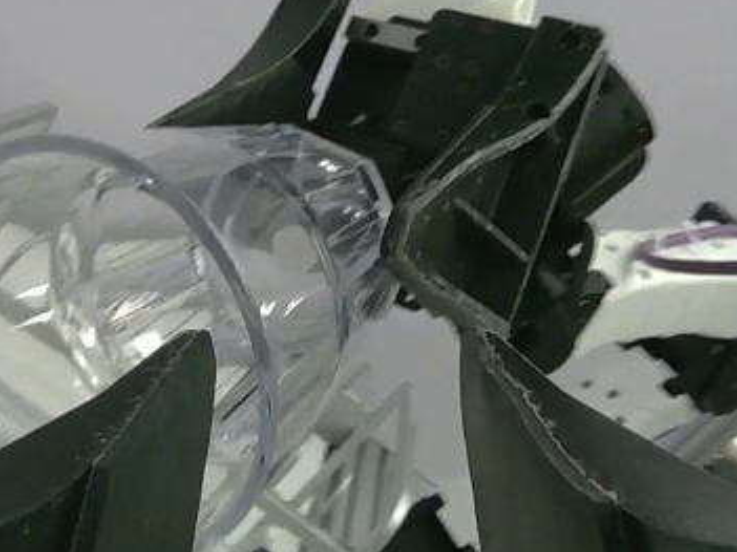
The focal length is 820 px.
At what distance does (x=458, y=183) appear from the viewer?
0.210 meters

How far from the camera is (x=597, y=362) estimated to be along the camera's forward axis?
23.27 inches

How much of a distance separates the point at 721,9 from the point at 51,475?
0.842 metres

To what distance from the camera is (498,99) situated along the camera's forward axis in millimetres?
239

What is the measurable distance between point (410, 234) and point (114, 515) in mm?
112

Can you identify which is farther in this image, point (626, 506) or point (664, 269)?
point (664, 269)

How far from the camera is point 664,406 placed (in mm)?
581

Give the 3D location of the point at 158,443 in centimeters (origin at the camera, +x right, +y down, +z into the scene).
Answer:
(-2.7, 2.2, 10.6)

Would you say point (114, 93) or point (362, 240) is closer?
point (362, 240)

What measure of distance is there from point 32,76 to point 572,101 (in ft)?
2.509

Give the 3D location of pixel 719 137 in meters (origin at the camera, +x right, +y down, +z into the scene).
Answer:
(0.349, -0.139, 0.828)

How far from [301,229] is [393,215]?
0.022 meters

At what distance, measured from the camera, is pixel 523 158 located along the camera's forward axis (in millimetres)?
253

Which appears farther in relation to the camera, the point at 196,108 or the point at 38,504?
the point at 196,108

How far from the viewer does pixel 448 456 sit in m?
0.982

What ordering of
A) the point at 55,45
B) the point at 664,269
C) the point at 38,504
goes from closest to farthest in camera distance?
1. the point at 38,504
2. the point at 664,269
3. the point at 55,45

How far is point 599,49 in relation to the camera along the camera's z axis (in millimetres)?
250

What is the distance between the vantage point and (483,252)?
23.9cm

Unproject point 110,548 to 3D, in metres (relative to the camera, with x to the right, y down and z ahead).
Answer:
(-0.027, 0.028, 0.085)

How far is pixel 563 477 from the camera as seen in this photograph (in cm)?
8.4

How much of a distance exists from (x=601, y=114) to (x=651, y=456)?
26.4cm

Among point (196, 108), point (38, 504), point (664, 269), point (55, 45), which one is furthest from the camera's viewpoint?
point (55, 45)

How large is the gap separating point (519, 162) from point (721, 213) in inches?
14.43
